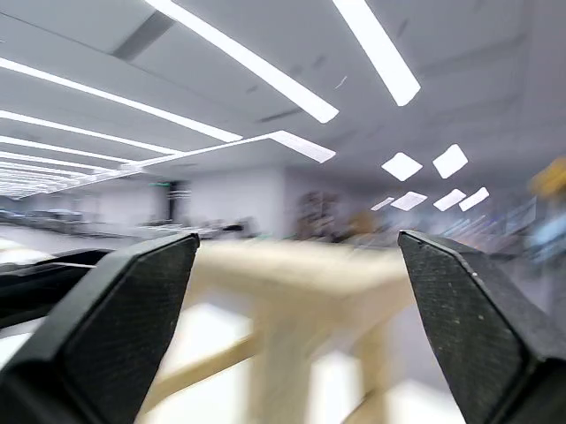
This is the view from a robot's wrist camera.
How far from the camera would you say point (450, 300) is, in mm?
approximately 69 mm

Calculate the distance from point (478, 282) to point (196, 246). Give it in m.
approximately 0.089 m

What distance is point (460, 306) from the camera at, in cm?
approximately 6.5 cm

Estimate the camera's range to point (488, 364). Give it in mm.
approximately 55 mm

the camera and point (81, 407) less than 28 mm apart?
no

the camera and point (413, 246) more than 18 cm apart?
no

